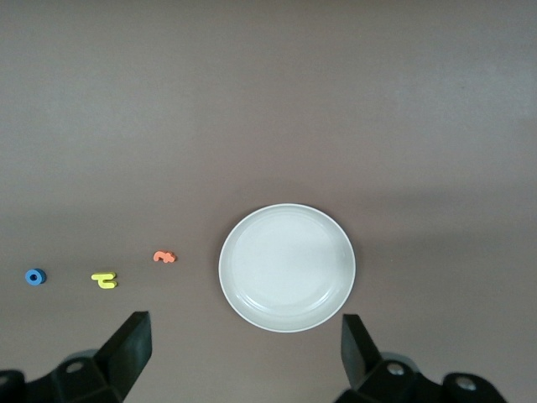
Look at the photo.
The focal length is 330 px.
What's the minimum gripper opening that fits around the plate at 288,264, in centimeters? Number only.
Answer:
19.9
